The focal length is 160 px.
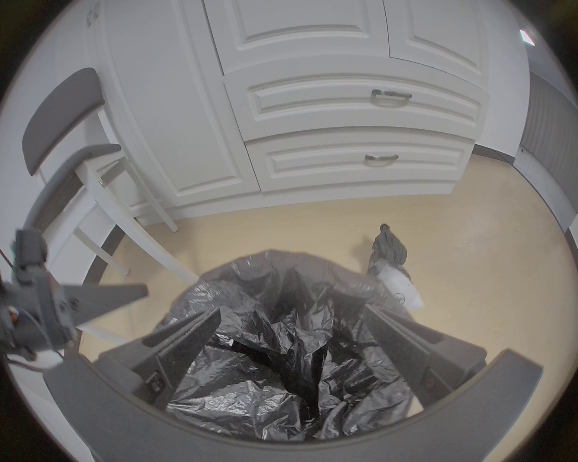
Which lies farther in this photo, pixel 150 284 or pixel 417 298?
pixel 150 284

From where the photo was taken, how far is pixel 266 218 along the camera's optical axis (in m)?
0.564

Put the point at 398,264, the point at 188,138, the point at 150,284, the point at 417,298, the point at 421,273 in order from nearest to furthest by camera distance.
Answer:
the point at 417,298 < the point at 398,264 < the point at 421,273 < the point at 188,138 < the point at 150,284

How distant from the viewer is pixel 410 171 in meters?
0.429

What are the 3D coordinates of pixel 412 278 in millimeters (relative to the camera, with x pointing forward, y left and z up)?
(329, -318, -122)

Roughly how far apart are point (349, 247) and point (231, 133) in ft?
1.516

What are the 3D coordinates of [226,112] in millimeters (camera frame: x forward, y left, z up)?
(331, 163, 311)

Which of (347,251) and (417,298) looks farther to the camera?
(347,251)

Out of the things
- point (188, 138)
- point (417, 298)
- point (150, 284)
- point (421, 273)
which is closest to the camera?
point (417, 298)

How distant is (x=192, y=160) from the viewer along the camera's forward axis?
436 mm

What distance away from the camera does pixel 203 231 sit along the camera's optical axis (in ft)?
1.916

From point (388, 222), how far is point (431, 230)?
0.513 feet

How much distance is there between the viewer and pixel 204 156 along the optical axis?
1.402 feet

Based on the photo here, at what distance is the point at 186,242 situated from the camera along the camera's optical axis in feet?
1.840

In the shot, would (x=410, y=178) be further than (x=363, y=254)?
Yes

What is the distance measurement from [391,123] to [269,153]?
1.147ft

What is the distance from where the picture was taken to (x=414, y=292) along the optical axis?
0.243 meters

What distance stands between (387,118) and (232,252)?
599 mm

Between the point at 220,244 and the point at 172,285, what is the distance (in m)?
0.226

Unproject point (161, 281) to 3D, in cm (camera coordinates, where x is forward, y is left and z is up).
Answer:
(45.2, 46.3, -18.2)

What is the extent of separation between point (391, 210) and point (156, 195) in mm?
939

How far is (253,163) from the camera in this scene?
0.449m

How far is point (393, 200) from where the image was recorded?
0.511 m
